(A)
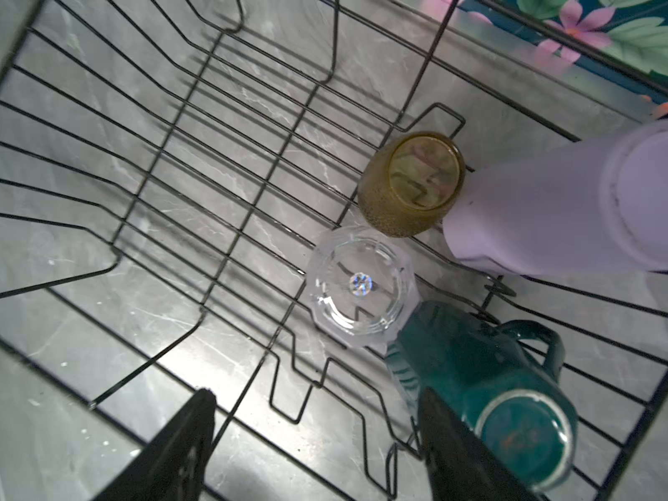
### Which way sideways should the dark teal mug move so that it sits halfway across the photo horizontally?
left

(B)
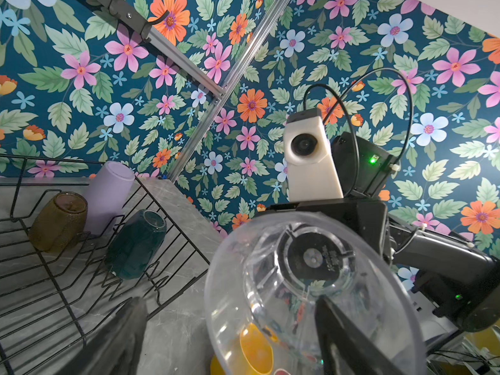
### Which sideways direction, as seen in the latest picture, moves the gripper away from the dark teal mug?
right

